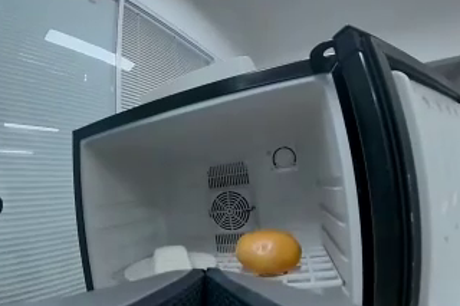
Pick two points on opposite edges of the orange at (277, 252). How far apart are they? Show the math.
Real size ~ 9.0 cm
Endpoints: (236, 252), (301, 252)
Size in the image = 301 - 236 = 65 px
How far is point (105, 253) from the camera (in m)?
0.343
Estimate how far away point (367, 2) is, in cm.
197.9
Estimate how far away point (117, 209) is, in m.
0.386
